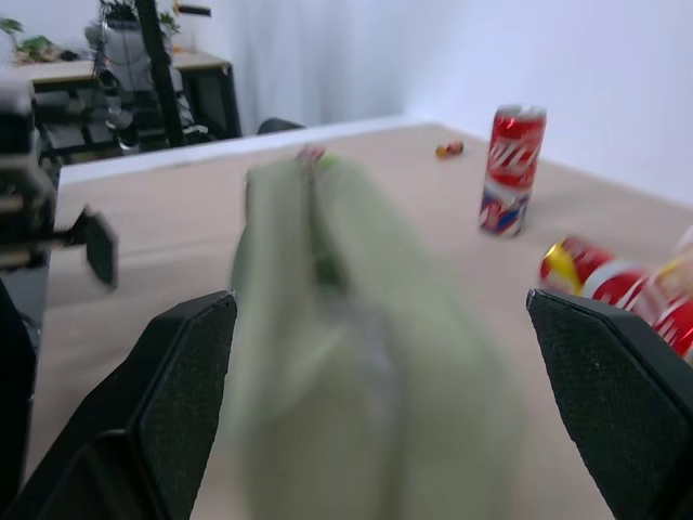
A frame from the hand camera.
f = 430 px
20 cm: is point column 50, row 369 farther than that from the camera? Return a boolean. true
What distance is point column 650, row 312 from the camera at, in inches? 12.6
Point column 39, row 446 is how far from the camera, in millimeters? 278
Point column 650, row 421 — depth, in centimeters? 6.3
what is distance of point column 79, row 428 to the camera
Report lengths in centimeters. 5.7
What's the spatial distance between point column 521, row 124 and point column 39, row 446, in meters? 0.499
